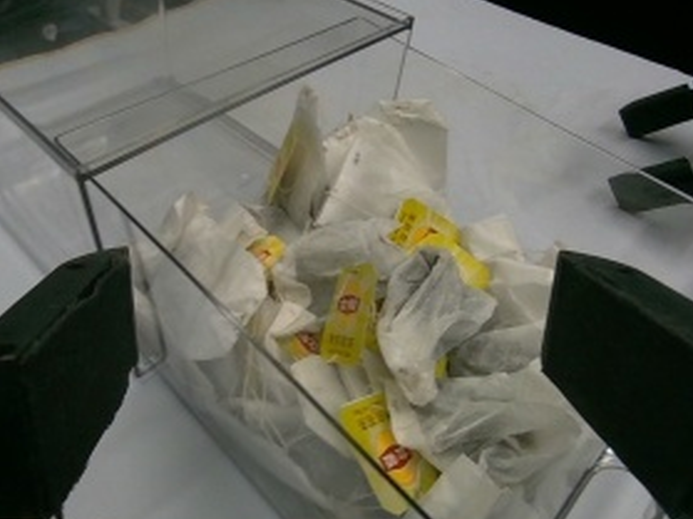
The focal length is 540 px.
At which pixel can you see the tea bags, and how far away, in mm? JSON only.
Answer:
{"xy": [381, 311], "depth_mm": 177}

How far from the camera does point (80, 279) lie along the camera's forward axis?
0.078m

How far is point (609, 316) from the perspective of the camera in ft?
0.280

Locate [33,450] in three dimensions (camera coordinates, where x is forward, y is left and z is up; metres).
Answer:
(0.063, 0.038, -0.024)

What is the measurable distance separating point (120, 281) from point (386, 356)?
91mm

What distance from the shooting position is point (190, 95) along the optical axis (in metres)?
0.173

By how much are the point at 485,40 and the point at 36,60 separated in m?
0.360

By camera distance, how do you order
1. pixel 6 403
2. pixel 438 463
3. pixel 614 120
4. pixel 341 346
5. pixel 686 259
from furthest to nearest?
pixel 614 120, pixel 686 259, pixel 341 346, pixel 438 463, pixel 6 403

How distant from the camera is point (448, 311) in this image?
0.584 ft

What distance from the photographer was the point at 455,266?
18.8cm

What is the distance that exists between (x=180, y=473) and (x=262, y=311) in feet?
0.236

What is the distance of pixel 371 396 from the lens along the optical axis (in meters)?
0.169

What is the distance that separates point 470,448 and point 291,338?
2.52 inches

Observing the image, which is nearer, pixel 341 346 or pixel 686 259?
pixel 341 346

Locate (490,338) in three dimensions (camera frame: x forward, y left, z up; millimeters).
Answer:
(188, -48, -27)

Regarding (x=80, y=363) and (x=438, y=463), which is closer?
(x=80, y=363)

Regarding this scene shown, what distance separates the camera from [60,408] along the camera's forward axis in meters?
0.068

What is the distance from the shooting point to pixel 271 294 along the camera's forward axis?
0.188 meters
